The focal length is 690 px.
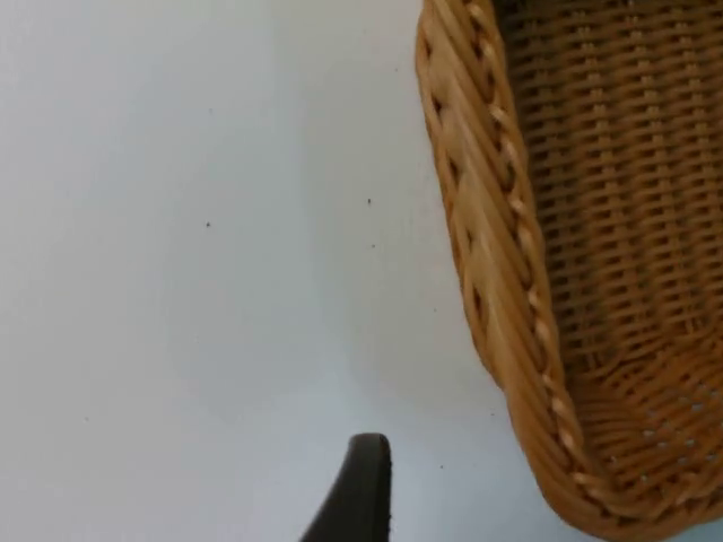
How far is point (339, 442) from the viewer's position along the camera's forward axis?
21.8 cm

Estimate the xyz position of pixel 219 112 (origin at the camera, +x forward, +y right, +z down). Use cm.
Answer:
(20.8, -4.4, -5.1)

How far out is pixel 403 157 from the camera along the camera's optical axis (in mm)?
230

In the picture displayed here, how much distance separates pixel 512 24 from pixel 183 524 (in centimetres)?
18.8

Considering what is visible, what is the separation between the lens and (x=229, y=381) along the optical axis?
0.673 feet

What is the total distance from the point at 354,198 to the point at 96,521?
0.12 meters

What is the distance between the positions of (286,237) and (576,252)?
0.330ft

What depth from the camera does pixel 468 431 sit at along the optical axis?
0.773ft

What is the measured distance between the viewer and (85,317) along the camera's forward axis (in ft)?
0.63

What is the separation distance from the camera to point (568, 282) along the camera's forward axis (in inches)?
9.40

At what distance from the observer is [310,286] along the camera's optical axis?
216 mm

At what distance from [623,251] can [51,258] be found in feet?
0.60

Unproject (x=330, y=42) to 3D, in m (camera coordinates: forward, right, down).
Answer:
(0.222, -0.011, -0.077)

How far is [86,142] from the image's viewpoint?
19.3 centimetres

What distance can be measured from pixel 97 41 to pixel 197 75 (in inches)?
1.10

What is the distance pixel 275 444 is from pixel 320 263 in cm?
5.7

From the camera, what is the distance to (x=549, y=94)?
23.6 cm

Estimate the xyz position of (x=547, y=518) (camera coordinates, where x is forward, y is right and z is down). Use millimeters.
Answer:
(247, 64, 83)
